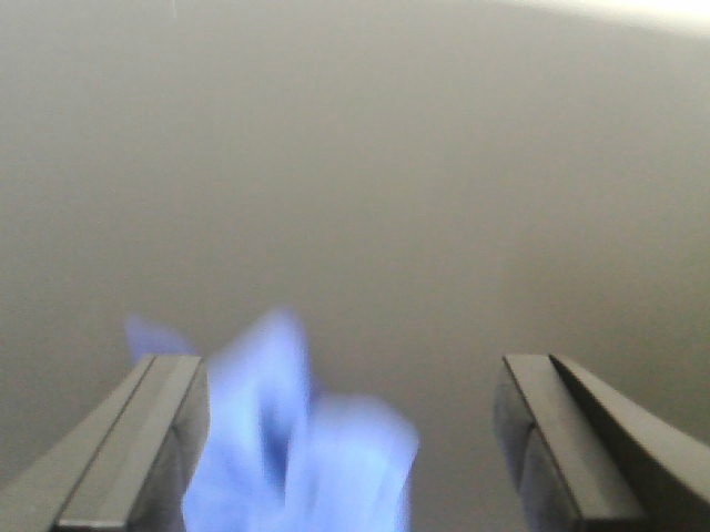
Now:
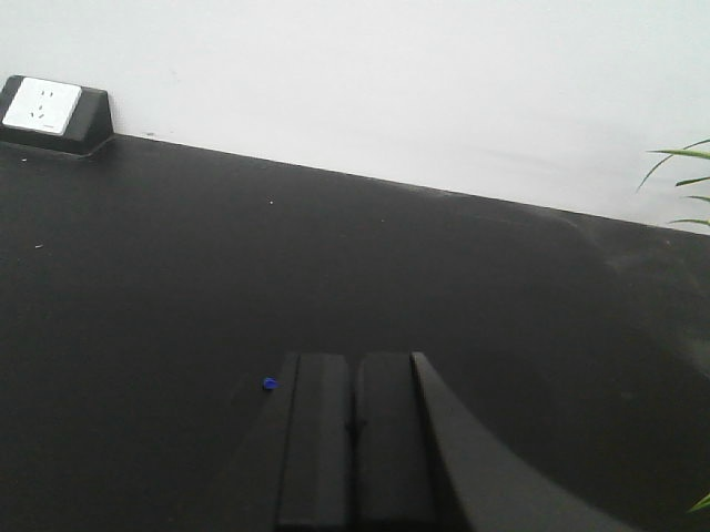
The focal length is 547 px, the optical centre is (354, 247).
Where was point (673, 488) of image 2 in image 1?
out of view
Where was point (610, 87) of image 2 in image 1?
out of view
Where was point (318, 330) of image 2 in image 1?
[275, 290]
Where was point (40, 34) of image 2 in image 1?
out of view
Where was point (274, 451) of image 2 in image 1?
on the gripper
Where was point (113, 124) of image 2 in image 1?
out of view
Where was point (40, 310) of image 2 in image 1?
out of view
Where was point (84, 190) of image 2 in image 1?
out of view
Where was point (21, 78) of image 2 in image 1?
out of view
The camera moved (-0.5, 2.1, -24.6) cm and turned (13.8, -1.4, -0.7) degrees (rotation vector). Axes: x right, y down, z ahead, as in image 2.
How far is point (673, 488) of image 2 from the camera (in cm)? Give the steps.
In image 1: out of view, so can't triangulate
Depth by eye ≈ 48.4 cm
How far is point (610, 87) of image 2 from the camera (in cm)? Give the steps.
In image 1: out of view, so can't triangulate
Depth by eye ≈ 78.8 cm
